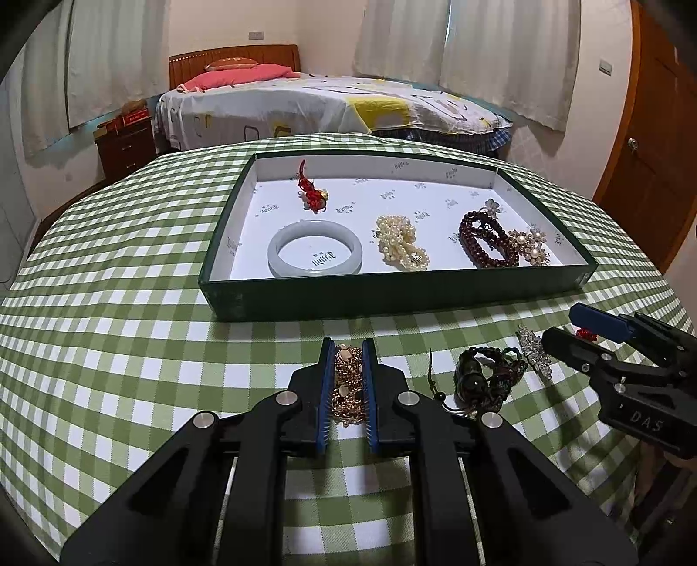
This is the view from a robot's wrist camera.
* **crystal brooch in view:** yes
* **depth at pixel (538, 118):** 109.4 cm
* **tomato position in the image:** no tomato in view
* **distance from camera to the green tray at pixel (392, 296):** 15.4 cm
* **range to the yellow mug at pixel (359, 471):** not found
